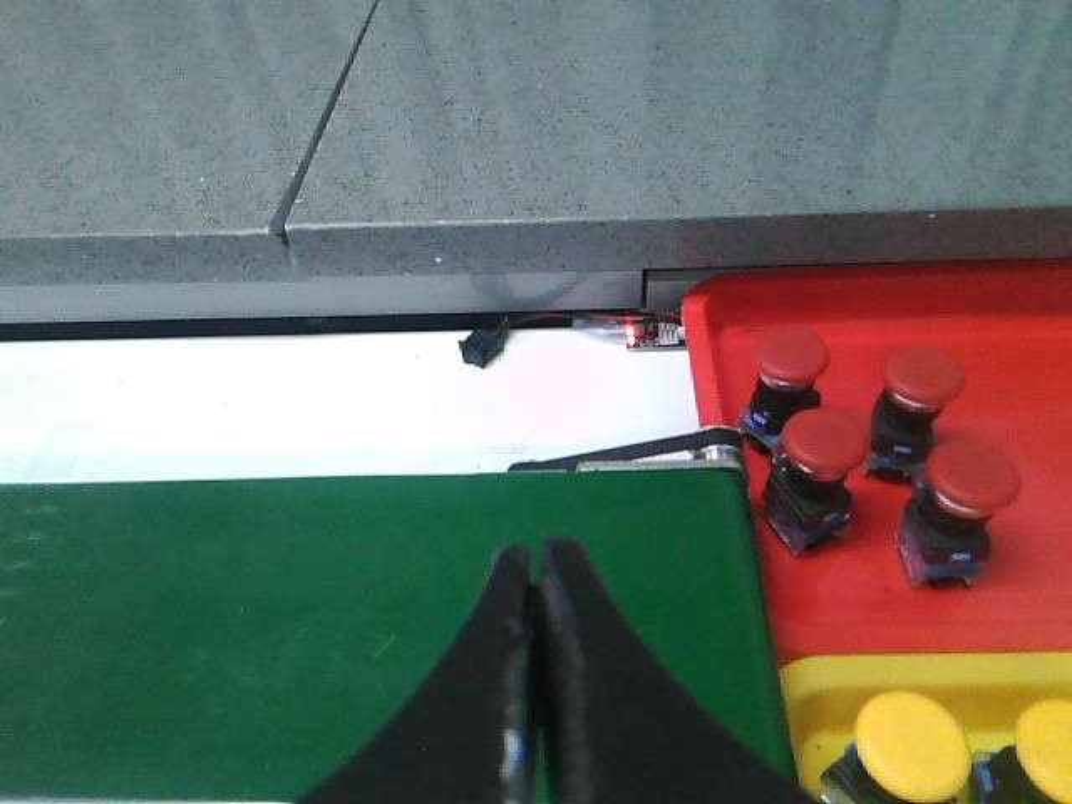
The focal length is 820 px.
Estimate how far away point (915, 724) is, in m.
0.29
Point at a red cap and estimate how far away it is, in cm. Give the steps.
Position in the image: (824, 439)
Edge pixels: (797, 414), (851, 468)
Size in pixels = √((851 − 797)² + (468 − 414)²) = 76 px
Real size ≈ 3.5 cm
Distance from the camera = focal length × real size ÷ size in pixels = 820 × 3.5 ÷ 76 = 37.8 cm
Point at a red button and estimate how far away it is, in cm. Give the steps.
Position in the image: (791, 352)
Edge pixels: (754, 356), (829, 356)
Size in pixels = 829 − 754 = 75 px
Real size ≈ 3.7 cm
Distance from the camera = focal length × real size ÷ size in pixels = 820 × 3.7 ÷ 75 = 40.5 cm
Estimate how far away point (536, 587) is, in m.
0.10
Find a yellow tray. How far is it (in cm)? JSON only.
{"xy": [984, 687], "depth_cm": 34.8}
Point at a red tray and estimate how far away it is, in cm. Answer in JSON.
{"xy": [843, 598], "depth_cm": 40.8}
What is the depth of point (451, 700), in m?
0.07
